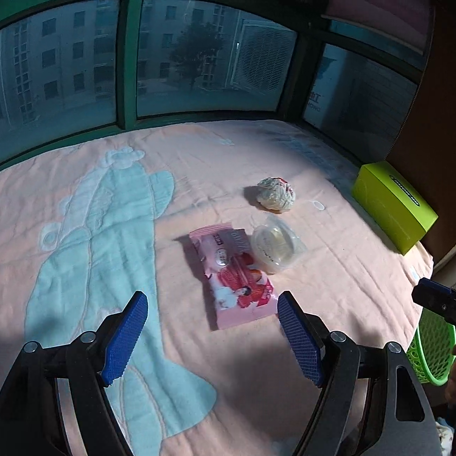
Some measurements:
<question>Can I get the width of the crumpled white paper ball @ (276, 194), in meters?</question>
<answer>Looks like 0.068 meters.</answer>
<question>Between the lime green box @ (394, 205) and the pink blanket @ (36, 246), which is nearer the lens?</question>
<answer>The pink blanket is closest.</answer>
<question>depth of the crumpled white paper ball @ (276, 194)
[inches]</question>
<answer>I'd say 12.9 inches.</answer>
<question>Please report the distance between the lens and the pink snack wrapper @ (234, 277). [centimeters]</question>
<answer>Roughly 24.7 centimeters from the viewpoint.</answer>
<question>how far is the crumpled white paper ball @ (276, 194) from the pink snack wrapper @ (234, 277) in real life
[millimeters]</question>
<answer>That's roughly 162 millimeters.</answer>
